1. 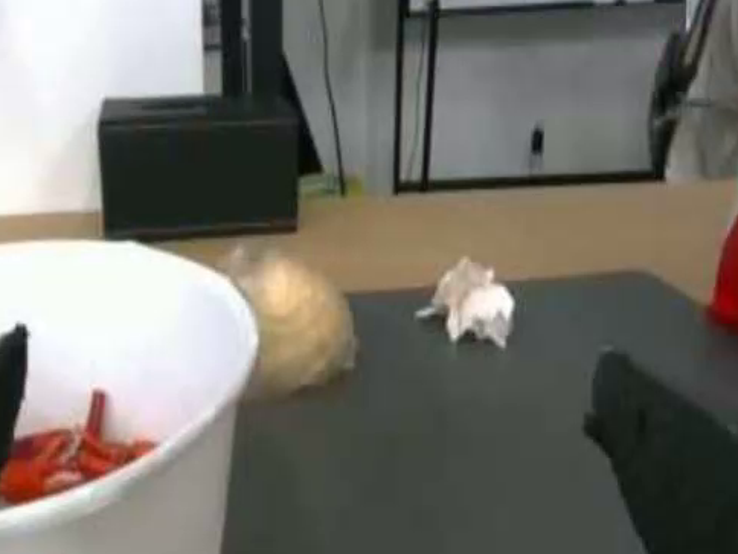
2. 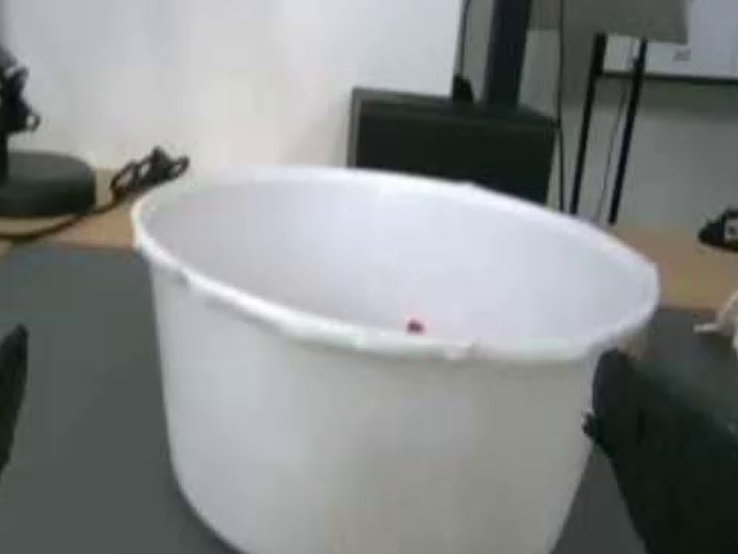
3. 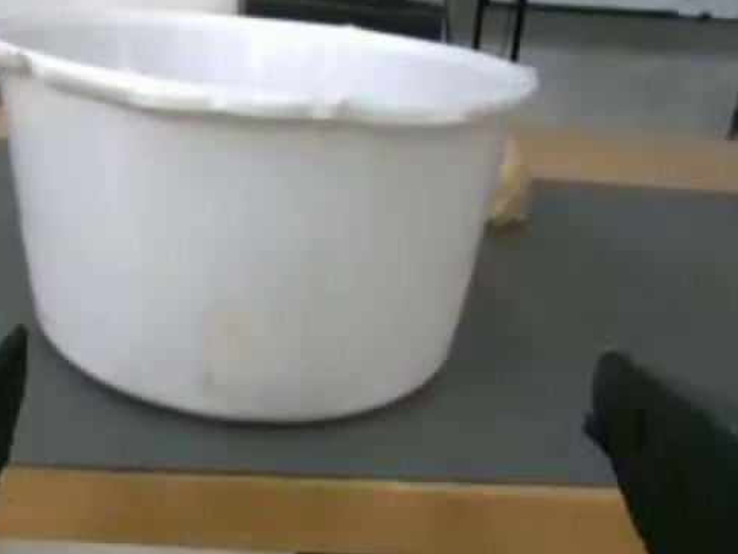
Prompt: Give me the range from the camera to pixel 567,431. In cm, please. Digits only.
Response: 30.2

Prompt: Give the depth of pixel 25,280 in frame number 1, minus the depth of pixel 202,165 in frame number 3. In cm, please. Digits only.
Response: 16.9

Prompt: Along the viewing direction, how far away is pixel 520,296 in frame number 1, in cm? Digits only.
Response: 64.6

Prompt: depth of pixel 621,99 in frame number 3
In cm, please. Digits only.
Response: 343.9

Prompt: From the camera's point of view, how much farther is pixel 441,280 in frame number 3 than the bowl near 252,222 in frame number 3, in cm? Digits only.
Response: 5.0

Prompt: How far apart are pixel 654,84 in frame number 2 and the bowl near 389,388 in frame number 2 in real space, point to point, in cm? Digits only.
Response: 321.5

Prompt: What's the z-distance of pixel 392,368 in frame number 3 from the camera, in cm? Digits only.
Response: 28.0

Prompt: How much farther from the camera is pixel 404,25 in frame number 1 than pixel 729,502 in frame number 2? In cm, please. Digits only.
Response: 302.2

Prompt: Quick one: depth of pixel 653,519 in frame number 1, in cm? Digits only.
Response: 11.4

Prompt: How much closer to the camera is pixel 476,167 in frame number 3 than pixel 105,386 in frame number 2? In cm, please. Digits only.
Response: 13.4

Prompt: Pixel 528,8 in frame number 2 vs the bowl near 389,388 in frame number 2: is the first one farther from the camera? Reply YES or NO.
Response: YES

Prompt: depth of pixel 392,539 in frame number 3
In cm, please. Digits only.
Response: 26.0

